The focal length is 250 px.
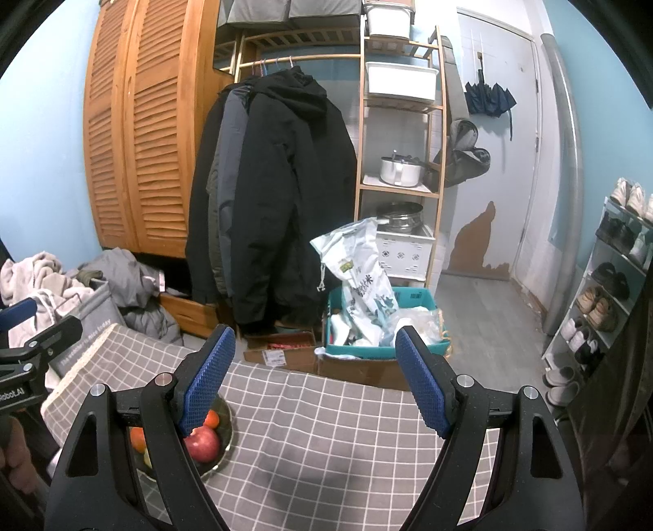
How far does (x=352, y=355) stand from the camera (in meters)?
0.636

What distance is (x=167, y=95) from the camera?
59.9 centimetres

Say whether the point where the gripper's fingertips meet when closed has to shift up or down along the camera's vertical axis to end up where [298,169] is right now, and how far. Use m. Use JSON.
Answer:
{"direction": "up", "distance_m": 0.299}

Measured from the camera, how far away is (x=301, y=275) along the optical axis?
2.554 ft

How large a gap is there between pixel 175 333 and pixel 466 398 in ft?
3.953

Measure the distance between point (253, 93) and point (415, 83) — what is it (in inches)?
19.43

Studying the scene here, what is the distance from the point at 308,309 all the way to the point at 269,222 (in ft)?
1.052

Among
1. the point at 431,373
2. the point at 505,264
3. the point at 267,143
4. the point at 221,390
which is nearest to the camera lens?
the point at 431,373

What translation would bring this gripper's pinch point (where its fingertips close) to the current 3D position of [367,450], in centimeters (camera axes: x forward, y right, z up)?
(23.5, 9.3, -30.5)

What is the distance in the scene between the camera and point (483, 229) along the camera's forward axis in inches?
58.85

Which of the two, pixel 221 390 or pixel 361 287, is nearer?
pixel 221 390

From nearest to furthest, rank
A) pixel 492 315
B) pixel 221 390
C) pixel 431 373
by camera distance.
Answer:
1. pixel 431 373
2. pixel 221 390
3. pixel 492 315

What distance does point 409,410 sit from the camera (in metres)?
0.425

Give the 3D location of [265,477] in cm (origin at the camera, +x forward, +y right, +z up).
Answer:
(29.6, -8.2, -34.8)

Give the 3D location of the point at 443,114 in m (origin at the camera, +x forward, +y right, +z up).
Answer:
(0.657, 0.431, 0.505)

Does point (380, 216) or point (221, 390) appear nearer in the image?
point (221, 390)

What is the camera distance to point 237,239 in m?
0.656

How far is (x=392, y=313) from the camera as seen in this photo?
69.0cm

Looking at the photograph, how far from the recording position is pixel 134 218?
33.31 inches

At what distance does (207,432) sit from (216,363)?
0.376 meters

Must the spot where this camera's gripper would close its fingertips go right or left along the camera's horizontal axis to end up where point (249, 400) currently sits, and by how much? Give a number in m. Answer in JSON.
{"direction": "left", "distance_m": 0.139}

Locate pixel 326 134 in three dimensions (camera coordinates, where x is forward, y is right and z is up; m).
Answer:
(0.805, 0.037, 0.455)

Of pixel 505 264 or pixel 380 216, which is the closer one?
pixel 380 216

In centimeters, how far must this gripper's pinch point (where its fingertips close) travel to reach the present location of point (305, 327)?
91.6

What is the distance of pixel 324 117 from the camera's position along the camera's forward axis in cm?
78.0

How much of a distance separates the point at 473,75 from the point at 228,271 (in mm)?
1790

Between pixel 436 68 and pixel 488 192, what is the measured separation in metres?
0.993
